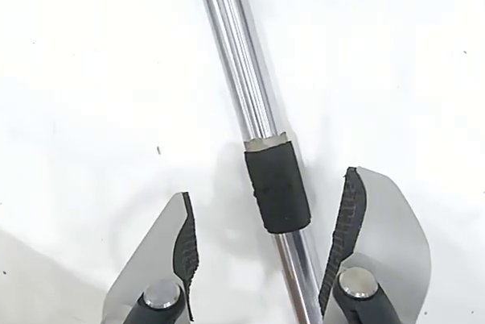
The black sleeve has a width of 1.8 centimeters.
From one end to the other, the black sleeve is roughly 3.6 centimeters.
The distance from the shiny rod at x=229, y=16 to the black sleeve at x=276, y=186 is 6.1 centimeters.
